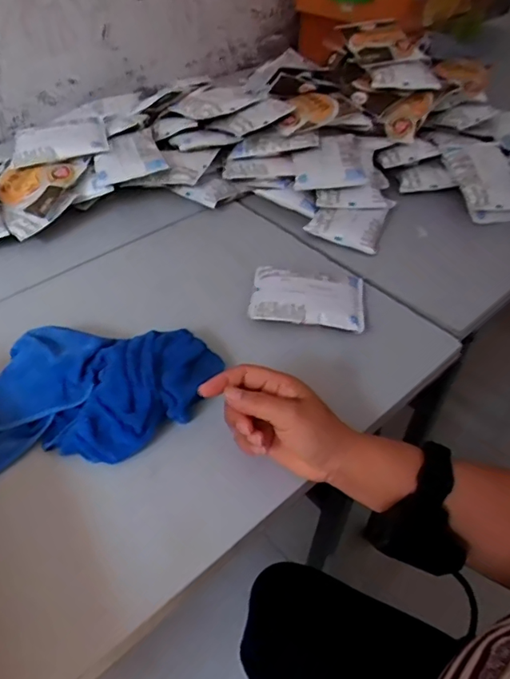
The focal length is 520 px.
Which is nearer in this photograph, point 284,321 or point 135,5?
point 284,321

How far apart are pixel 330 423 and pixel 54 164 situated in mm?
532

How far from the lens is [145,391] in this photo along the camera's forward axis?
473 millimetres

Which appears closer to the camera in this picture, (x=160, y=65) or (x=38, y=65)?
(x=38, y=65)

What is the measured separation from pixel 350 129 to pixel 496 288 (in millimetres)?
406

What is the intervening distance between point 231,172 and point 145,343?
37.3 cm

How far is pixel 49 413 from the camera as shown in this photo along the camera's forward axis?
490 mm

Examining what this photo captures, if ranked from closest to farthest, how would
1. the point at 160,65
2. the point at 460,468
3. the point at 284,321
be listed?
the point at 460,468 → the point at 284,321 → the point at 160,65

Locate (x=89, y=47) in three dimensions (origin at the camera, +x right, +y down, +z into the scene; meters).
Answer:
(-0.305, -0.540, 0.965)

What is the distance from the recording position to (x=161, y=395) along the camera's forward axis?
1.570 ft

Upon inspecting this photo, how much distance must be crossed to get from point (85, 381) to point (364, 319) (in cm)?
31.1

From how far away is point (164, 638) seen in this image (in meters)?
0.980

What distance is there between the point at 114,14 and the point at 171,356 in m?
0.797

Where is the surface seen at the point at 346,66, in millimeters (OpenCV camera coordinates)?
(153, -456, 871)

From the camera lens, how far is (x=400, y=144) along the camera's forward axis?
2.615 feet

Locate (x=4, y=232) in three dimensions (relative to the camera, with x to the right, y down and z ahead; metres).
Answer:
(-0.321, -0.137, 0.668)

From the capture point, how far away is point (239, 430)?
17.16 inches

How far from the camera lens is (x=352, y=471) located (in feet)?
1.401

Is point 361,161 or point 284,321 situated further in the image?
point 361,161

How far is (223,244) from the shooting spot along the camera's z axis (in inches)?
28.05

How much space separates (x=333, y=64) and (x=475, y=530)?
80.7 cm

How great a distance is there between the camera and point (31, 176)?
0.707 meters

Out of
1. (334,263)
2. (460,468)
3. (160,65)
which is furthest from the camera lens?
(160,65)
